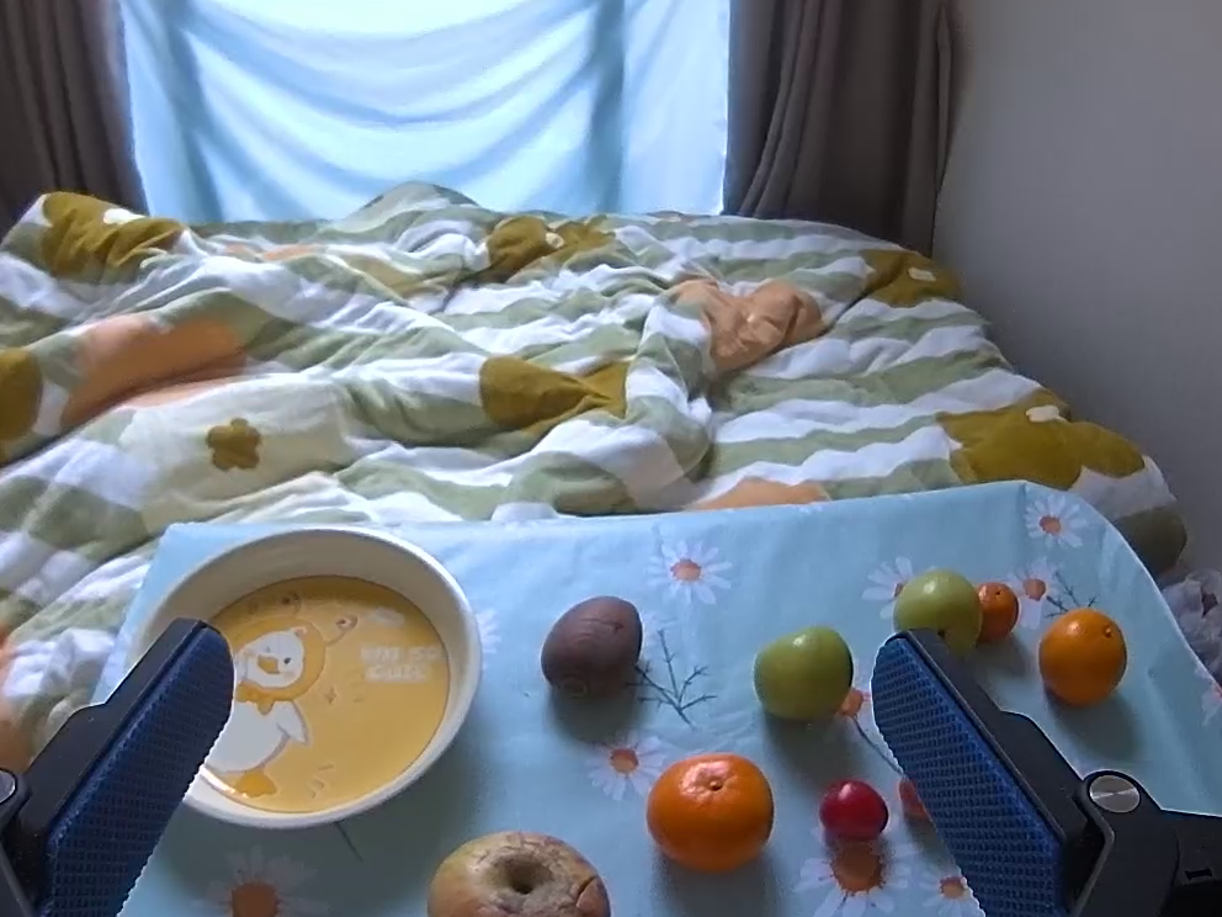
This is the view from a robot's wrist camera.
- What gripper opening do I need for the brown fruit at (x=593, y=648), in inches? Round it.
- 2 inches.
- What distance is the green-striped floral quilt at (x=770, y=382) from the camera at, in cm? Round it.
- 96 centimeters.
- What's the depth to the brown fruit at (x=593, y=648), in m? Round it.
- 0.37 meters.
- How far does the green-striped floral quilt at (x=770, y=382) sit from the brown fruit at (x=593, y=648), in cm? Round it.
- 66 centimeters.
